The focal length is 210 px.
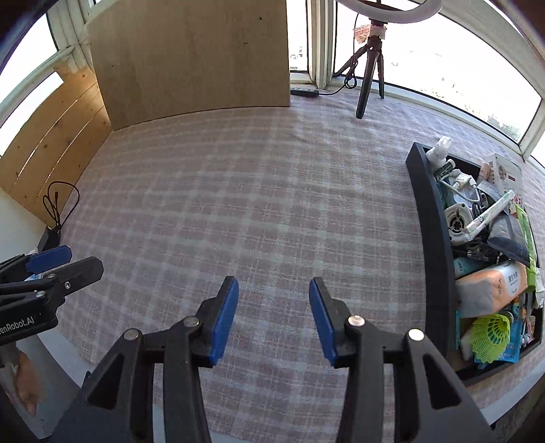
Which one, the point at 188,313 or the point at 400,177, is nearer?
the point at 188,313

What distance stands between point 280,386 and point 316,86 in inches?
21.05

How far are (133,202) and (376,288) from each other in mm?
344

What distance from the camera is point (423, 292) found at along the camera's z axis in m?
0.172

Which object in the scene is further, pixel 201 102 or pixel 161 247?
pixel 201 102

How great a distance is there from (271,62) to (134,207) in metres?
0.346

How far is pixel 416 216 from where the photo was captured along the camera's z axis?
8.49 inches

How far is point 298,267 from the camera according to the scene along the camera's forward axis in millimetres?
200

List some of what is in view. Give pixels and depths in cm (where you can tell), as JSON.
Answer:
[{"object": "orange tissue pack", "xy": [491, 286]}, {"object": "tripod", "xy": [370, 61]}, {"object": "yellow-green shuttlecock", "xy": [491, 336]}, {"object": "black tray", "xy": [433, 239], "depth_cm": 17.9}]

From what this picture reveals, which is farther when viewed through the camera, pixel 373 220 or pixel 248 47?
pixel 248 47

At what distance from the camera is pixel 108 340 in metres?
0.167

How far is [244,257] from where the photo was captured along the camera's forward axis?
0.210 metres

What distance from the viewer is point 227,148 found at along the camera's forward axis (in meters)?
0.300

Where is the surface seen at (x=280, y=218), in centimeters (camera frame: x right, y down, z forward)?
(0.9, -0.8, 22.9)

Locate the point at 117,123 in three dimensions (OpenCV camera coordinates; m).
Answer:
(-0.436, -0.288, 0.415)

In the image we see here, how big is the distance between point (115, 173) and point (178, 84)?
0.231m

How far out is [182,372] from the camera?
48 millimetres

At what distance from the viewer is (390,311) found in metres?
0.168
